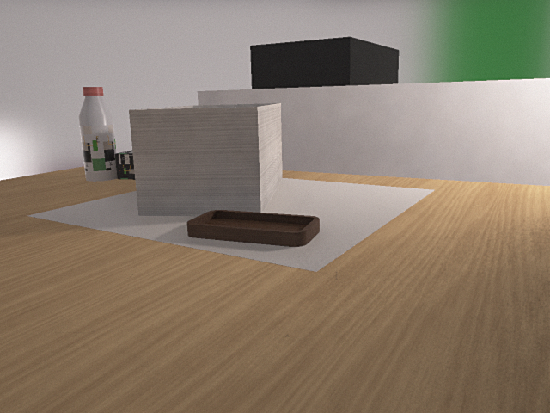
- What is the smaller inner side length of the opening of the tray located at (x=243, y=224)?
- 2.0 in
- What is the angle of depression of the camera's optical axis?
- 13 deg
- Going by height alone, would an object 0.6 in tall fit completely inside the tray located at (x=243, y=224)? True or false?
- false
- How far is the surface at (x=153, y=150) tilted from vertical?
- 0 deg
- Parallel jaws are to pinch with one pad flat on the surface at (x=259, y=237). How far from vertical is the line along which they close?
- 90 deg
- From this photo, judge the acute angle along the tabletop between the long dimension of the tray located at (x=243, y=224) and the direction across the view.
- 21 deg
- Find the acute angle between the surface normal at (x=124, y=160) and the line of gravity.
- 90 deg
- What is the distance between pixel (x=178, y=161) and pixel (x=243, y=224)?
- 4.2 in
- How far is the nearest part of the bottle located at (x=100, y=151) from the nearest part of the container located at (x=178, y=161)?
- 5.4 in
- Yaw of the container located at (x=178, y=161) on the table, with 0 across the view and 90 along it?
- 84 deg
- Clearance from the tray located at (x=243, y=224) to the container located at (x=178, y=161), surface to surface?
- 0.9 in
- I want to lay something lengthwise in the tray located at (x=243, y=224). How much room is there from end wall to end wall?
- 4.2 in
